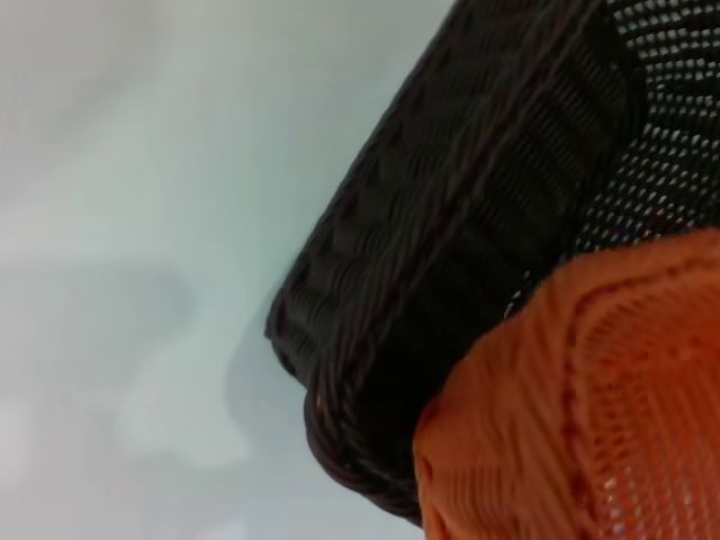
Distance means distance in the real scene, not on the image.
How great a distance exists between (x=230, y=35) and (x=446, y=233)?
0.419 feet

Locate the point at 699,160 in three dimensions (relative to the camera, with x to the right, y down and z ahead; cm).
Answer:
(16.4, -5.5, 34.1)

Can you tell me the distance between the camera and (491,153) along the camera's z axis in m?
0.208

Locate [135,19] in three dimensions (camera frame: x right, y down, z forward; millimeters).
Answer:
(-86, -93, 255)

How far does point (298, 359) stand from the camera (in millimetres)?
248

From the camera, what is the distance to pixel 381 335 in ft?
0.685

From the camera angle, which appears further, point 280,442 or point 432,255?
point 280,442

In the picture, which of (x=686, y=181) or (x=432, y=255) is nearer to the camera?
(x=432, y=255)

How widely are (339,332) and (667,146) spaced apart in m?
0.226

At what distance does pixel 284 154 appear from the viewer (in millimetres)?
285

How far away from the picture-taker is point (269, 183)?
0.284m

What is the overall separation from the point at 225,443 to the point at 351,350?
0.389 ft

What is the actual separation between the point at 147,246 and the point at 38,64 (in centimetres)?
7.5

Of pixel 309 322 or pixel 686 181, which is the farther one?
pixel 686 181

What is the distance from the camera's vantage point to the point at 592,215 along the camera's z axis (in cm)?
35.4

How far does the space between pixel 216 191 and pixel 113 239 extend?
43mm

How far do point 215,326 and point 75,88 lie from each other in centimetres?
10.5

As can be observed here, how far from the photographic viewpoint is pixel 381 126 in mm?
288

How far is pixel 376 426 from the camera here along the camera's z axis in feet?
0.734

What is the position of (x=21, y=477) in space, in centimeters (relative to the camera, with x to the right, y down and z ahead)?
(-13.2, 7.8, 26.2)

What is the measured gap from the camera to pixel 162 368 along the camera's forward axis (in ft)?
0.915
